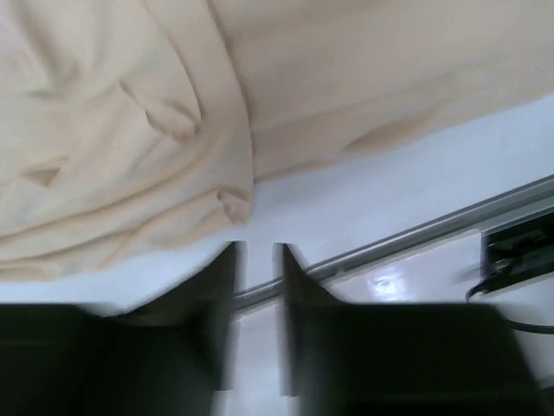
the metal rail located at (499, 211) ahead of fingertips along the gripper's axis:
11.3cm
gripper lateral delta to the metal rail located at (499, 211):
21.2cm right
